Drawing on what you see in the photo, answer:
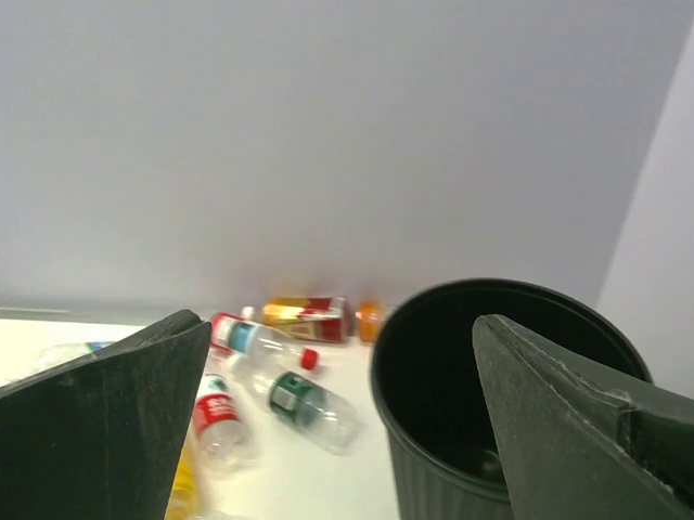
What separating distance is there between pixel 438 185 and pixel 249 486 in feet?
1.580

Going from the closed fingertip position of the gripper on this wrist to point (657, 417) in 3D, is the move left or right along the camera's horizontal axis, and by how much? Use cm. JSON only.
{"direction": "right", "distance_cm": 4.5}

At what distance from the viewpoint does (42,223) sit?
80.2 cm

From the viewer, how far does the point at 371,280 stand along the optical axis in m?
0.785

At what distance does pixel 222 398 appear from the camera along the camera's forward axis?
660 millimetres

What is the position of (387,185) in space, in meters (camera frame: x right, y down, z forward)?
(0.059, -0.107, 0.676)

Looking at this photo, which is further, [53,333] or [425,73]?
[53,333]

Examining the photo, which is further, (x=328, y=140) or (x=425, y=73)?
(x=328, y=140)

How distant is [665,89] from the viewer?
55.2cm

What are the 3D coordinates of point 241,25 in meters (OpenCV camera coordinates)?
(-0.129, -0.286, 0.566)

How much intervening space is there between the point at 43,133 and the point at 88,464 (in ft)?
2.519

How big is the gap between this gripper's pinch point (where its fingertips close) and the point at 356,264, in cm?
62.1

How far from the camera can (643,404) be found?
0.241 feet

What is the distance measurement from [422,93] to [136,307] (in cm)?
66.0

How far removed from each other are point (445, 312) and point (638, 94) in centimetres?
36.1

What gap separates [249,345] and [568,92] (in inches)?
22.60

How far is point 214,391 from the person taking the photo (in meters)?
0.666

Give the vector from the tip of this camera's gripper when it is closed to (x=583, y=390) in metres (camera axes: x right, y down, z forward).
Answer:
(0.044, 0.005, -0.068)

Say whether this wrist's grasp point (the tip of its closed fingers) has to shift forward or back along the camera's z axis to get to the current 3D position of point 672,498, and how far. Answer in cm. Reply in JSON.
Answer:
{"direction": "back", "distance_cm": 8.9}

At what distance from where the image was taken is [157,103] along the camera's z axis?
0.642 metres

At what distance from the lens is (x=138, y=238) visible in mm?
794

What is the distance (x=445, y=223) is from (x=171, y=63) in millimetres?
437

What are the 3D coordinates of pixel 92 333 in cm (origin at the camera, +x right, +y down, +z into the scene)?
(-47.2, 13.6, 86.5)

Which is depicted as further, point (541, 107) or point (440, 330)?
point (541, 107)

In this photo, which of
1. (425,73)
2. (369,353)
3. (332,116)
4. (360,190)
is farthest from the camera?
(369,353)

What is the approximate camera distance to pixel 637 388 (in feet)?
0.276

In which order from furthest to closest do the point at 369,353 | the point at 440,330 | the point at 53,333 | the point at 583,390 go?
the point at 53,333
the point at 369,353
the point at 440,330
the point at 583,390
